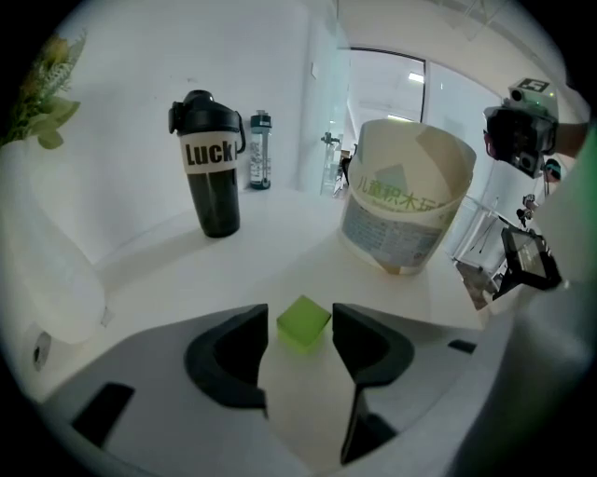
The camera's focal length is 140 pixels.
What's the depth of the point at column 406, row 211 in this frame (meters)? 0.134 m
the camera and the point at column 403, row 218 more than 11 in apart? no
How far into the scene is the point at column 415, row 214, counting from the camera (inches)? 5.1 in
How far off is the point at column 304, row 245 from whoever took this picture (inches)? 8.8 in
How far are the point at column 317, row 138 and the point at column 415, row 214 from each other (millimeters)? 1089 mm
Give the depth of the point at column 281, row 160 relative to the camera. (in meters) 0.620 m
